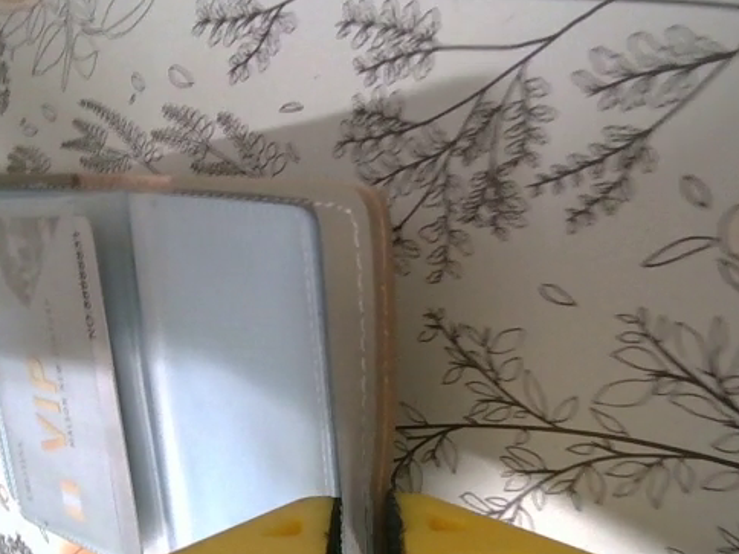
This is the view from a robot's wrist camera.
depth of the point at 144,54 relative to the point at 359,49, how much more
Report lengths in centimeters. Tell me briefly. Something like 2.6 centimetres.
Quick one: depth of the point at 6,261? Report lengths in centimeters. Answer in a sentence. The camera is 14.6 centimetres from the point at 6,261.
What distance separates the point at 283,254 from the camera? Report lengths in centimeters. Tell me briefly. Roughly 10.3 centimetres.
